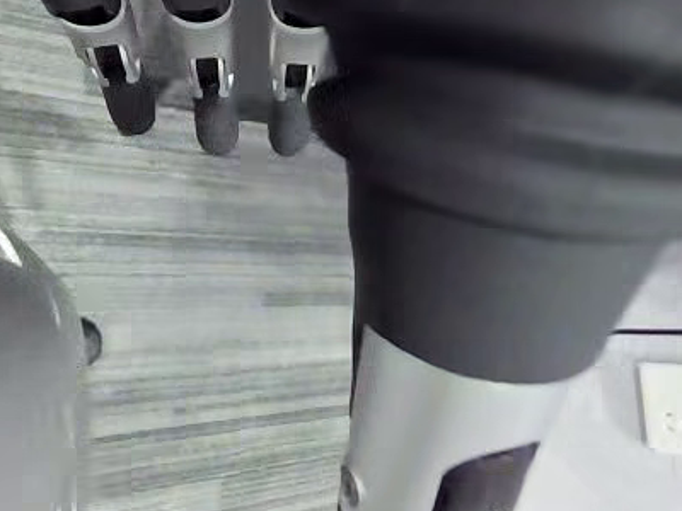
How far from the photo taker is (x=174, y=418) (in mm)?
635

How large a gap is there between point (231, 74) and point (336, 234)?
616 mm

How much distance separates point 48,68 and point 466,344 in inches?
24.88

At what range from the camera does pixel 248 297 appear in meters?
0.685

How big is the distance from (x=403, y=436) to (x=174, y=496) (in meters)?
0.656

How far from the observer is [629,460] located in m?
0.598

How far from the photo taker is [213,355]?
0.661m

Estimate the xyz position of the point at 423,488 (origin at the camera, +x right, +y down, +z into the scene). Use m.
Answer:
(0.012, 0.034, 0.080)

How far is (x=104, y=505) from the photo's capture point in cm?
59.6

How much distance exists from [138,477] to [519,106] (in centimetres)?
67.7

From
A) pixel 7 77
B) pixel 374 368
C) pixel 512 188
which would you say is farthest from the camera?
pixel 7 77

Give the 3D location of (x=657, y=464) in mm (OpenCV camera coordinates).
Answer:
(328, 216, 574)

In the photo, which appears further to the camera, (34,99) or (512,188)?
(34,99)

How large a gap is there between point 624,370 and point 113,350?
57.8 cm

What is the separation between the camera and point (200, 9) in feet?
0.380

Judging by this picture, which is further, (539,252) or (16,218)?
(16,218)

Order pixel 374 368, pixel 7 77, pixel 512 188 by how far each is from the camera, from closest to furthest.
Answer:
pixel 512 188, pixel 374 368, pixel 7 77

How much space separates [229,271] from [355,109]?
627mm

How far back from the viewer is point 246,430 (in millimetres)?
687

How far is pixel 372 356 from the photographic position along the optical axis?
3.22 inches

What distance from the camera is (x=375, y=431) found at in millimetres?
81

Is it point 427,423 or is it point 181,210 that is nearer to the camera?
point 427,423

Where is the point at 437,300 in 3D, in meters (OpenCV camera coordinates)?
(0.012, 0.006, 0.068)
